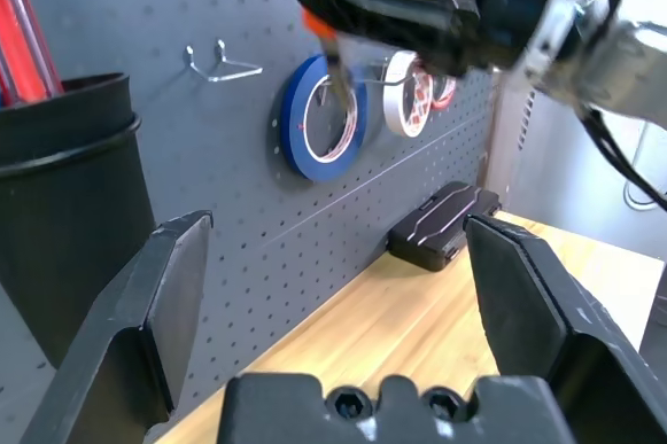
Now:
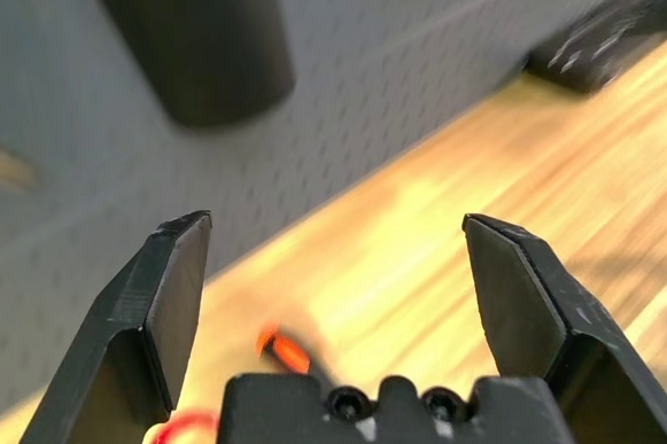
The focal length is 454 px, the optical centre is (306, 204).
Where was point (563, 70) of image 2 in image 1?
[419, 242]
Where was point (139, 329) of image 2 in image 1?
on the gripper
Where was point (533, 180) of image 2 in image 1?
[405, 349]
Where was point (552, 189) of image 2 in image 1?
[422, 357]
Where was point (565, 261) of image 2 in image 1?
hidden
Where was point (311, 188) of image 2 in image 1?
[198, 377]
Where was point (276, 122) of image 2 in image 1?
hidden
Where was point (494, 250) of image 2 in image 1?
on the gripper
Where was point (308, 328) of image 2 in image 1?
out of view
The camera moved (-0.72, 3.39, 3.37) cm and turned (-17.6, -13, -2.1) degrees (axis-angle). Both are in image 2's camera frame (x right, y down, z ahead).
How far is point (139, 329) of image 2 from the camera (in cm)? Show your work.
Same point in image 1: it moves with the camera, so can't triangulate
Depth ≈ 8.0 cm
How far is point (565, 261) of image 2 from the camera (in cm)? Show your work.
Same point in image 1: hidden, so can't triangulate
Depth ≈ 34.4 cm
